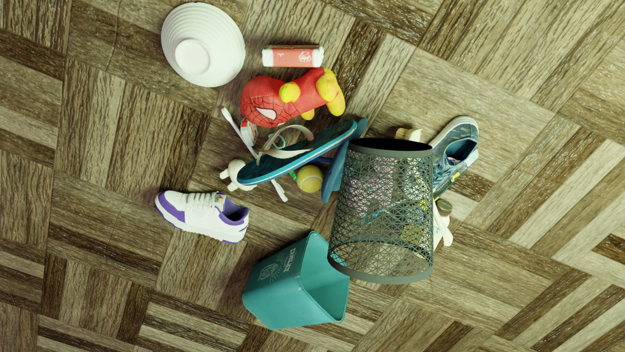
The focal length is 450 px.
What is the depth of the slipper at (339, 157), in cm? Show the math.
Edge pixels: (360, 118), (323, 203)
Real span across the view: about 20.3 cm
Span in pixels = sqrt((360 - 323)^2 + (203 - 118)^2) = 93 px
Distance = focal length * real span / span in pixels = 450 * 20.3 / 93 = 98.2 cm
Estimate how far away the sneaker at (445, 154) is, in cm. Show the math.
Edge pixels: (399, 127), (441, 195)
Real span across the view: about 17.5 cm
Span in pixels = sqrt((441 - 399)^2 + (195 - 127)^2) = 80 px
Distance = focal length * real span / span in pixels = 450 * 17.5 / 80 = 98.4 cm
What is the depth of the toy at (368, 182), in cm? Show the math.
Edge pixels: (360, 153), (360, 217)
Real span across the view: about 14.7 cm
Span in pixels = 217 - 153 = 64 px
Distance = focal length * real span / span in pixels = 450 * 14.7 / 64 = 103.4 cm
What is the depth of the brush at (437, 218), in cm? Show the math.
Edge pixels: (409, 128), (446, 246)
Real span across the view: about 26.4 cm
Span in pixels = sqrt((446 - 409)^2 + (246 - 128)^2) = 124 px
Distance = focal length * real span / span in pixels = 450 * 26.4 / 124 = 95.8 cm
